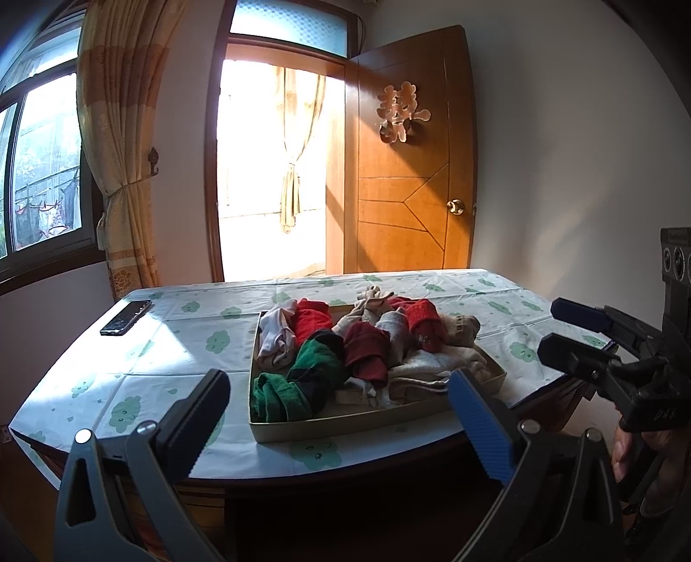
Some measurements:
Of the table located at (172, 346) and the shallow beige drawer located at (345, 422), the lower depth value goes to the shallow beige drawer.
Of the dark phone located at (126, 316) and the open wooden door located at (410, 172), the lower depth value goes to the dark phone.
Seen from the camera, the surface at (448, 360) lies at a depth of 27.1 centimetres.
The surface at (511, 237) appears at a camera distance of 89.7 centimetres.
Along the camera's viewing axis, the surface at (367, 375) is 25.5 centimetres out.
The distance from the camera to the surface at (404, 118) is 101.9 centimetres.
